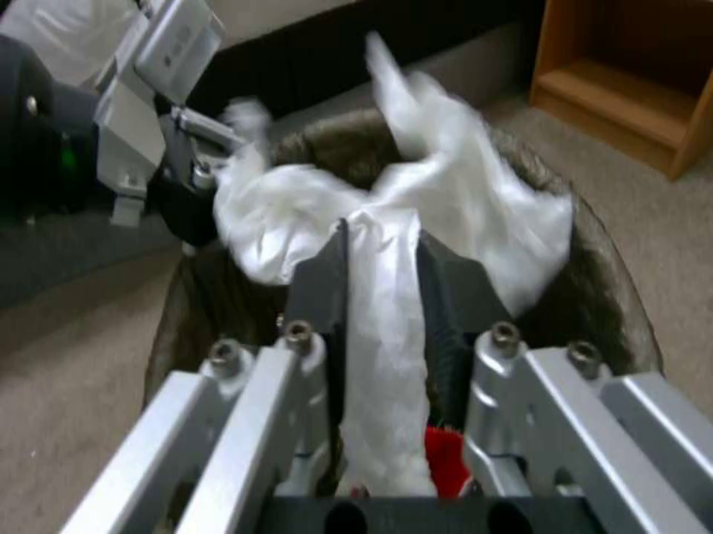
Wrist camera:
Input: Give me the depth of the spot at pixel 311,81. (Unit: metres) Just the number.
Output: 0.736
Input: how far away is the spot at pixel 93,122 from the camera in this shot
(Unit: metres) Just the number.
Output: 0.184
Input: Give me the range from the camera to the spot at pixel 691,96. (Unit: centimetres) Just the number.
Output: 87.0
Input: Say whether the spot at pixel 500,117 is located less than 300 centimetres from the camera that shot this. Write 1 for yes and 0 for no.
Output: 1
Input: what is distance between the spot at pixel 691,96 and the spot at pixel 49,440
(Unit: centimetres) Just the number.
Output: 146.6
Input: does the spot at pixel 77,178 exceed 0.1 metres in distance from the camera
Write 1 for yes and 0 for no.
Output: 1
